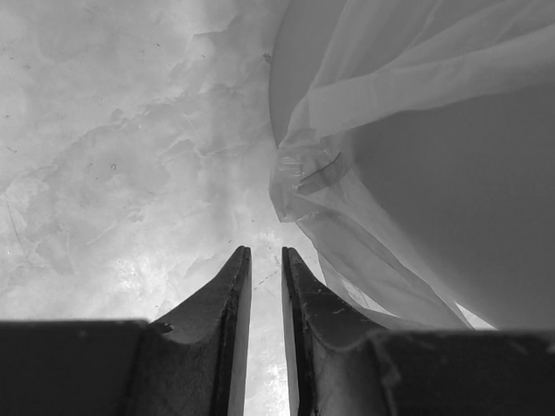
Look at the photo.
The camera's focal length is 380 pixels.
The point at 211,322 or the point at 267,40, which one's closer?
That would be the point at 211,322.
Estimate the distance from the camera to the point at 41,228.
Depth: 18.3 cm.
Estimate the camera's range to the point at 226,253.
It's about 22.9 cm away.
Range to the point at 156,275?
Approximately 21.4 cm.
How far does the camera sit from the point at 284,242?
24.4 cm.
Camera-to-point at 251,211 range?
The point at 251,211 sits about 22.9 cm away.
